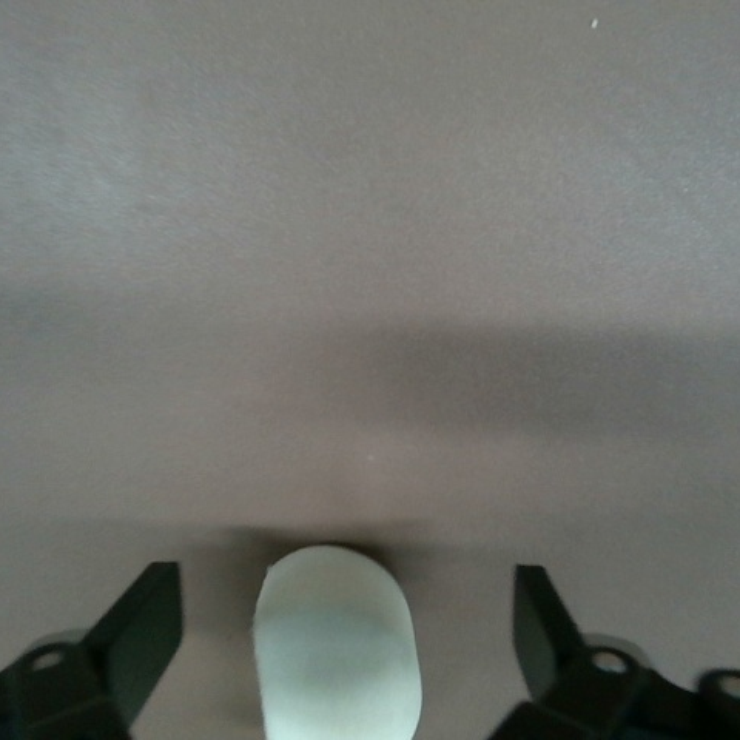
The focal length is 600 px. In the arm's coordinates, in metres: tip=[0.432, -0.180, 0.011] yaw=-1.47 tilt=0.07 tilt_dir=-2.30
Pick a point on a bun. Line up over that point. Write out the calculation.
Bun: pixel (336, 640)
Spot straight below the gripper: (346, 599)
Gap right in the picture ≈ -0.003 m
Gap up in the picture ≈ -0.008 m
Picture right, in the arm's axes = (cos(yaw), sin(yaw)) = (cos(-1.47), sin(-1.47)) = (0.101, -0.995)
Picture up, in the arm's axes = (-sin(yaw), cos(yaw)) = (0.995, 0.101)
Move = gap right × picture right + gap up × picture up = -0.003 × (0.101, -0.995) + (-0.008) × (0.995, 0.101) = (-0.008, 0.002) m
Target = tip + move = (0.432, -0.180) + (-0.008, 0.002) = (0.424, -0.178) m
Distance to move = √((-0.008)² + 0.002²) = 0.008 m
Lined up before moving (within 0.02 m)? 0.008 < 0.02, so yes
